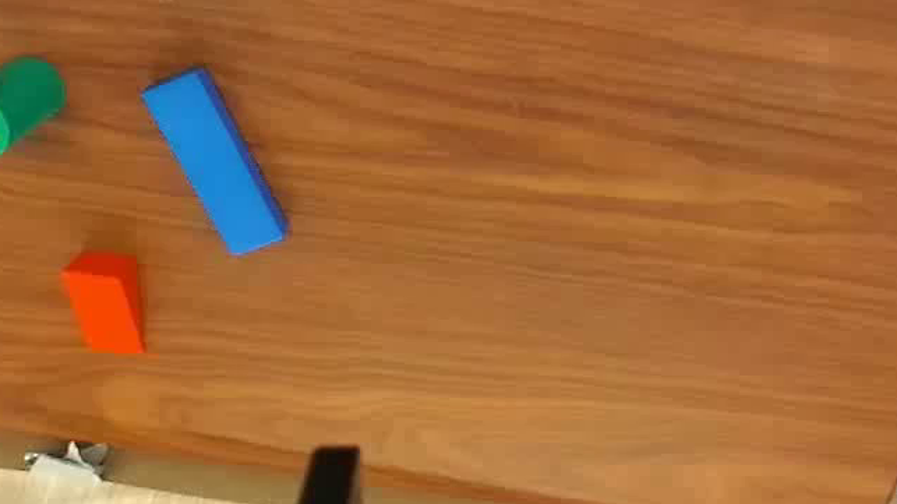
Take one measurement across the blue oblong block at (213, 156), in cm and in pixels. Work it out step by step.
Actual size: about 8.9 cm
Endpoints: (172, 78), (260, 246)
Size in the image = sqrt((260 - 172)^2 + (246 - 78)^2) = 190 px
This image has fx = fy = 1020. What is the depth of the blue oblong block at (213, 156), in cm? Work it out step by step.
Distance from the camera = focal length * actual size / size in the image = 1020 * 8.9 / 190 = 47.8 cm
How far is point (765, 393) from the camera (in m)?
0.544
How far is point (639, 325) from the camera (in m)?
0.531
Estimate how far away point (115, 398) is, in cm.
59.6
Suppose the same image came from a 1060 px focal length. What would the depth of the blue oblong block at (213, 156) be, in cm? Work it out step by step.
Distance from the camera = focal length * actual size / size in the image = 1060 * 8.9 / 190 = 49.7 cm
